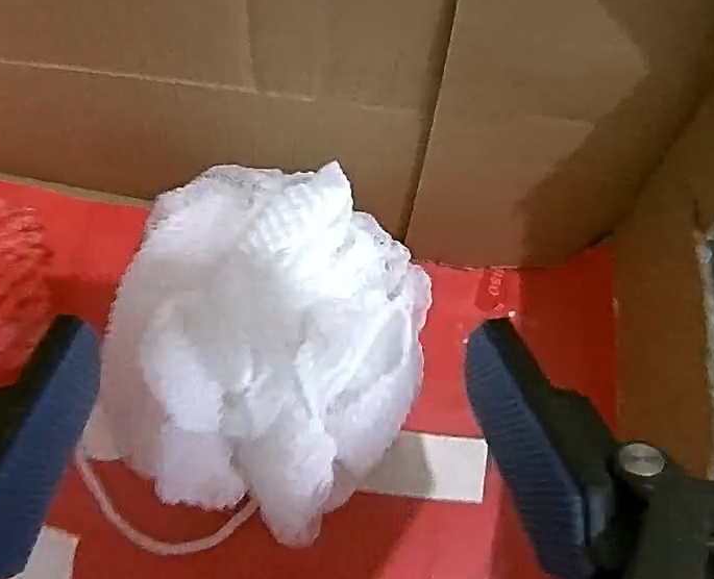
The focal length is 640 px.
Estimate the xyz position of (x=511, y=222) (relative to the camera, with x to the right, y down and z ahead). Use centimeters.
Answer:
(4.9, -2.0, 19.9)

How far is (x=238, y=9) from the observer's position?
138 mm

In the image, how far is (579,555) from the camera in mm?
74

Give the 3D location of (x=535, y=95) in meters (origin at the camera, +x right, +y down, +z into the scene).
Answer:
(0.045, -0.046, 0.150)

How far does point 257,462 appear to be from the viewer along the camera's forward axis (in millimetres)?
149

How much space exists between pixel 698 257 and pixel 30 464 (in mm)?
147

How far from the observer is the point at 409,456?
7.76 inches

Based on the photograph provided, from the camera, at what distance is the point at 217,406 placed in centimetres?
14.5

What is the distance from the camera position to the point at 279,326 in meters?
0.14

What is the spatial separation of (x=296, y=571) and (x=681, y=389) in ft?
0.38

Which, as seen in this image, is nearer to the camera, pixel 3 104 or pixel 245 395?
pixel 245 395

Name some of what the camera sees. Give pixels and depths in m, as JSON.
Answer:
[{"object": "cardboard box", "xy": [180, 19], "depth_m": 0.142}]

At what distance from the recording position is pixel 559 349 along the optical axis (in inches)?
8.10

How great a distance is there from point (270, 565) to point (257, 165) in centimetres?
12.3

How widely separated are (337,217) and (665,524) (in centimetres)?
9.6

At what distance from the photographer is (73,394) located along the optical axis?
0.327 ft

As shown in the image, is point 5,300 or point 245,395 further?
point 5,300

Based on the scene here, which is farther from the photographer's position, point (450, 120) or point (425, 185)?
point (425, 185)
